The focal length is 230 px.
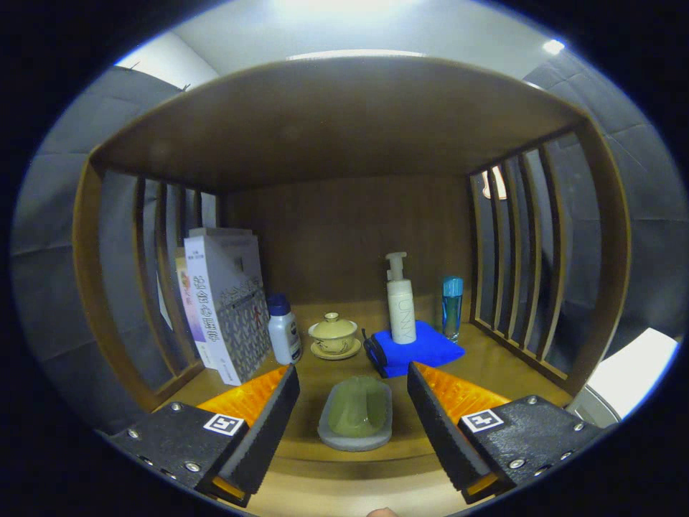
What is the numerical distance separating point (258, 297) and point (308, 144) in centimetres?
28.6

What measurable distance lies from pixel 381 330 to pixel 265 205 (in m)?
0.371

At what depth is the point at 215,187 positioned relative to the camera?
0.377 meters

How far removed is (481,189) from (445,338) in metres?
0.320

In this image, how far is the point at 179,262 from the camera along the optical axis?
0.290 metres

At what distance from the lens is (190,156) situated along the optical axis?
22.6 centimetres

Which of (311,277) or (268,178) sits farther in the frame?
(311,277)

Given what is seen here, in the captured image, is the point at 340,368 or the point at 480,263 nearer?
the point at 340,368

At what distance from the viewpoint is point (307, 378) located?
29.8 centimetres

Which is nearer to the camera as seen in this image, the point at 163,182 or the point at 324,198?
the point at 163,182

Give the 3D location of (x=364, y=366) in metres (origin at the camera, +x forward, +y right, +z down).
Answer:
(0.326, 0.031, 0.190)

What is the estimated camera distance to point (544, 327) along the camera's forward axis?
0.213m

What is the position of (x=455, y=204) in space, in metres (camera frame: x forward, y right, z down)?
(0.428, 0.223, -0.128)

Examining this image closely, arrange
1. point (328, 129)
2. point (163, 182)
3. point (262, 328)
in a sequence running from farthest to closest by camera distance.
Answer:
point (262, 328) > point (163, 182) > point (328, 129)

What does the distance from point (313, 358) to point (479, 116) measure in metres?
0.460

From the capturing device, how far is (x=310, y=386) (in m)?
0.278

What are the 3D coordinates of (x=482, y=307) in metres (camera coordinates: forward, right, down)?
(0.408, 0.280, 0.112)

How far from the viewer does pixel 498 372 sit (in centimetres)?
24.2

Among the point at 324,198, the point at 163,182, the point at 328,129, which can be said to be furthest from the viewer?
the point at 324,198

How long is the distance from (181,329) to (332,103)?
392mm

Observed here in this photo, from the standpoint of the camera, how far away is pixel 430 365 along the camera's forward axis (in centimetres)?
29.6

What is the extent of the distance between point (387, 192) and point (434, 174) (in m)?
0.106

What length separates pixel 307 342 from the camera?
16.70 inches
